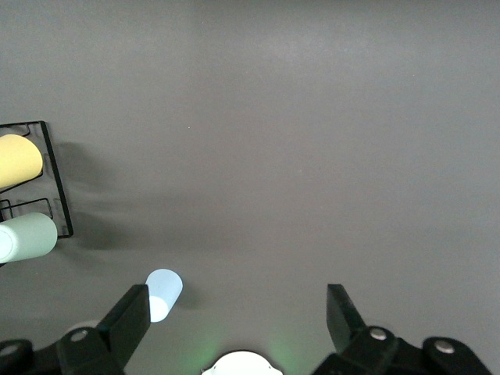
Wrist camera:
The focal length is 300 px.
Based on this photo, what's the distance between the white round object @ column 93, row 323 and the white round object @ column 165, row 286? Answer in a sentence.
The distance is about 225 millimeters.
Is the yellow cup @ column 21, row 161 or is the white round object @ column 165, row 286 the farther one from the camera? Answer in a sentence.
It would be the white round object.
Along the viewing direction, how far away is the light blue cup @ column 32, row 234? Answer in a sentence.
It's 464 millimeters away.
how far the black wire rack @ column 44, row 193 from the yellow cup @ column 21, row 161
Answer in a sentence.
The distance is about 141 millimeters.
